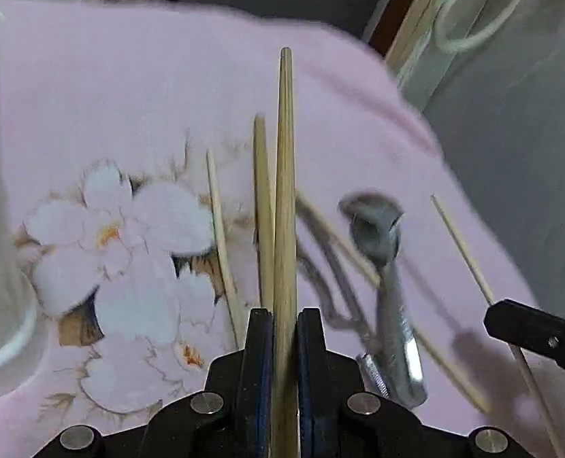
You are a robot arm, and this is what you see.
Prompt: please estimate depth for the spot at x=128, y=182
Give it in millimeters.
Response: 220 millimeters

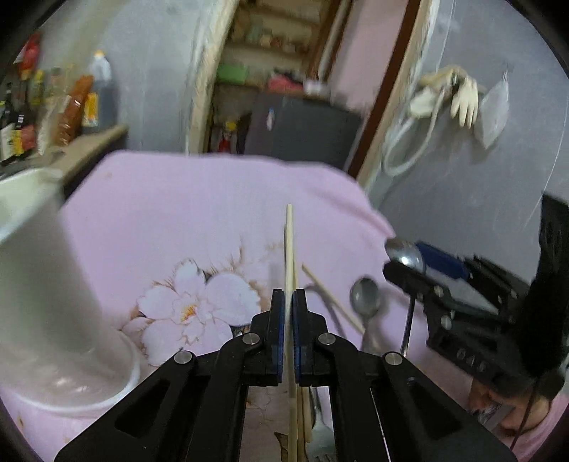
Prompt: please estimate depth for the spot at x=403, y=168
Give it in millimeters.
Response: 764 millimeters

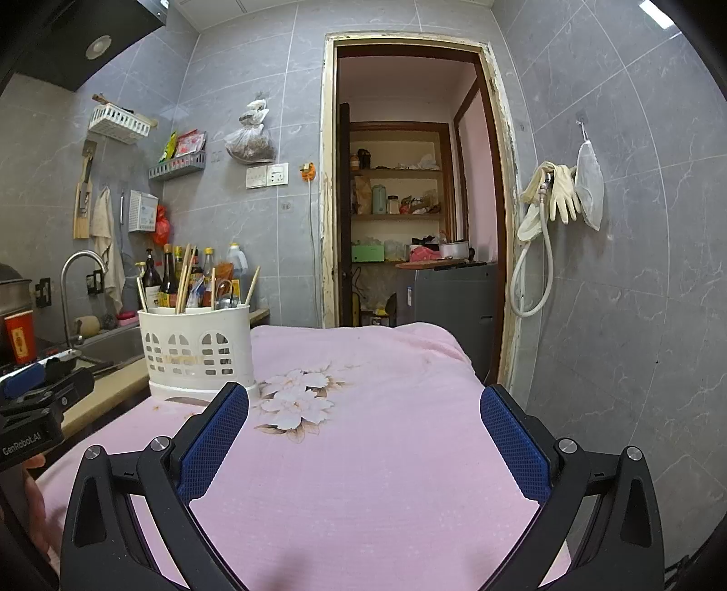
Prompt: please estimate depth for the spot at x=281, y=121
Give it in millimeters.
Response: 900 millimeters

